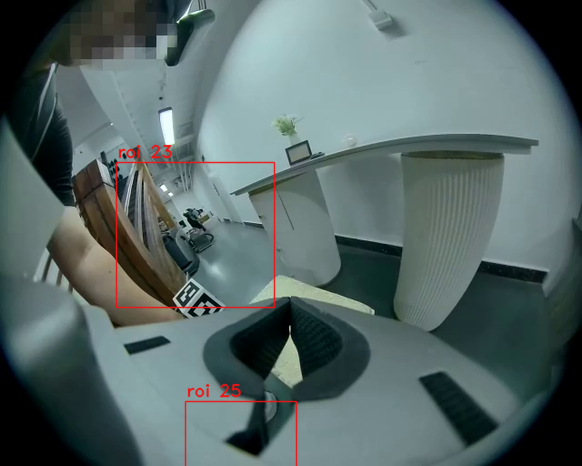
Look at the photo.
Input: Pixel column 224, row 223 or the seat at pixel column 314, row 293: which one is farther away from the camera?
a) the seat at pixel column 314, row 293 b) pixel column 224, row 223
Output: b
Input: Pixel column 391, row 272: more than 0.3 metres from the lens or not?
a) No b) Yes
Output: b
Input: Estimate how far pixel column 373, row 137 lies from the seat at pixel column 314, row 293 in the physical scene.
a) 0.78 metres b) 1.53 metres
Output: a
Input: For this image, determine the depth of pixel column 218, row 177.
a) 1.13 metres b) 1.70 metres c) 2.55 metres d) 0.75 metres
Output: c
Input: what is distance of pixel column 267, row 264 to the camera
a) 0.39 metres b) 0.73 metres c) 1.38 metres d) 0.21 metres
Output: c
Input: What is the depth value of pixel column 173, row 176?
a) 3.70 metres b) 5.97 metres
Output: a
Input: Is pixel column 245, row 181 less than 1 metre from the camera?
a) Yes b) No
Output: b
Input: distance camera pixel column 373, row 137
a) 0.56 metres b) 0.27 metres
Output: a
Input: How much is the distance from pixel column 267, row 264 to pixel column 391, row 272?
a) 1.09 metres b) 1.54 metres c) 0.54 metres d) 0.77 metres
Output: a
